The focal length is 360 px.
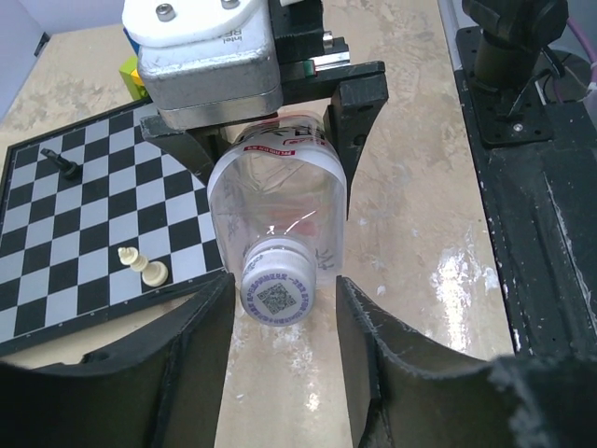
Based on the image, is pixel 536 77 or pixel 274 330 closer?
pixel 274 330

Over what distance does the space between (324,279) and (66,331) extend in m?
0.31

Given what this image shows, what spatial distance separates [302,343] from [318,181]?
0.686ft

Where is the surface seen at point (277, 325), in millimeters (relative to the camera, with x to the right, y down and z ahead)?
(-11, 39, 146)

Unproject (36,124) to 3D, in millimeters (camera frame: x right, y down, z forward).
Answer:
(-426, -163, 572)

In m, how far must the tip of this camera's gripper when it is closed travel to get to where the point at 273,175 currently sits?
0.06

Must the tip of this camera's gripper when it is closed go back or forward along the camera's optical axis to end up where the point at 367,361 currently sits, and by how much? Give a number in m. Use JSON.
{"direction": "back", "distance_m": 0.068}

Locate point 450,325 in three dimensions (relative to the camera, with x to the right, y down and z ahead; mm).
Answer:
(130, 88, 324)

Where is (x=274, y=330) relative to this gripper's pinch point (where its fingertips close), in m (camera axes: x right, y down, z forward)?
(-0.020, 0.075, 0.201)

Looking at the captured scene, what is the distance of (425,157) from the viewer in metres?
0.41

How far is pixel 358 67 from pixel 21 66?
0.79m

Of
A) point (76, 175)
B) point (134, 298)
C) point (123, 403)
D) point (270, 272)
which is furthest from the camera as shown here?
point (76, 175)

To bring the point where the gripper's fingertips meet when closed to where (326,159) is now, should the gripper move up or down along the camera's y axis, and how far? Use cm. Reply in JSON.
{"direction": "up", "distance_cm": 5.8}

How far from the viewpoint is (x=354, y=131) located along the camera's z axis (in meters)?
0.19

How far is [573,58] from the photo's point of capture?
1.409ft

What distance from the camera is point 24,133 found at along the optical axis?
566 millimetres

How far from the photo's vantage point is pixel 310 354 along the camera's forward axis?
0.33m

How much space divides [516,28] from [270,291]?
0.35 m

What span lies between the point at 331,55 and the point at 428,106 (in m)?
0.32

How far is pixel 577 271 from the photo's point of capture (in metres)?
0.32

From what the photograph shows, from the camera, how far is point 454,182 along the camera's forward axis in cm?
39.0

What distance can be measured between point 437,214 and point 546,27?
194 millimetres

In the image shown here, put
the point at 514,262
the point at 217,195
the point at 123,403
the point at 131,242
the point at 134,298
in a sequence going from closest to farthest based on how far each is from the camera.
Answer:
1. the point at 123,403
2. the point at 217,195
3. the point at 514,262
4. the point at 134,298
5. the point at 131,242

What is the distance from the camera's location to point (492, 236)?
1.157 ft

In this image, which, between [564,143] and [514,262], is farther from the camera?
[564,143]

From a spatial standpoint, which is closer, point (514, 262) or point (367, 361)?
point (367, 361)

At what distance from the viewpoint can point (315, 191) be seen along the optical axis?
0.575ft
